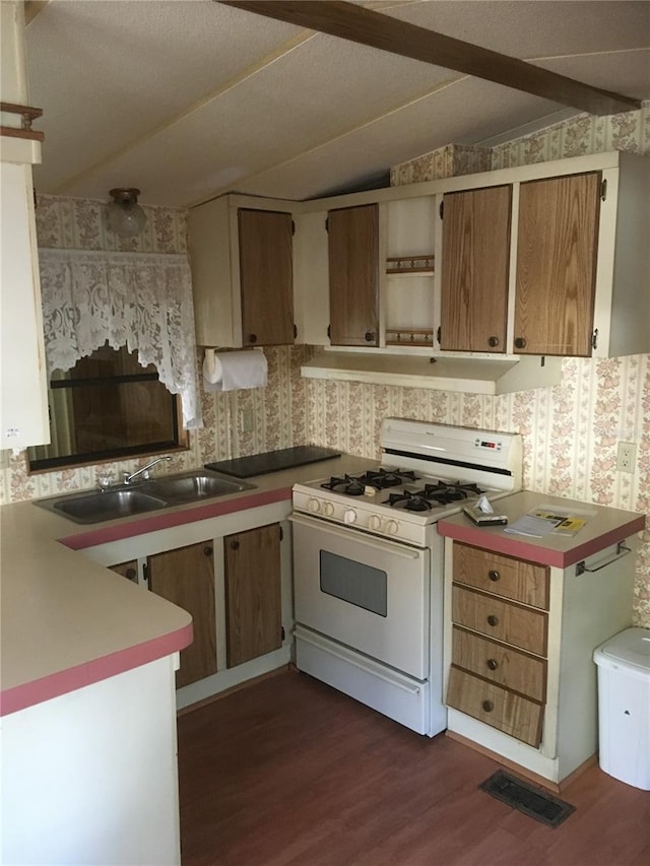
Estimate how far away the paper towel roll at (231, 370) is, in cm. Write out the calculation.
Opposite edges: (202, 370), (268, 370)
Real span ≈ 31.8 cm
Span in the image = 268 - 202 = 66 px
Focal length ≈ 730 px
Depth = focal length · real span / span in the image = 730 · 31.8 / 66 = 351.7 cm
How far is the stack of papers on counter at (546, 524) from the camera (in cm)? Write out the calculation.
Opposite edges: (508, 524), (588, 520)
Real span ≈ 29.8 cm
Span in the image = √((588 - 508)² + (524 - 520)²) = 80 px
Depth = focal length · real span / span in the image = 730 · 29.8 / 80 = 271.9 cm
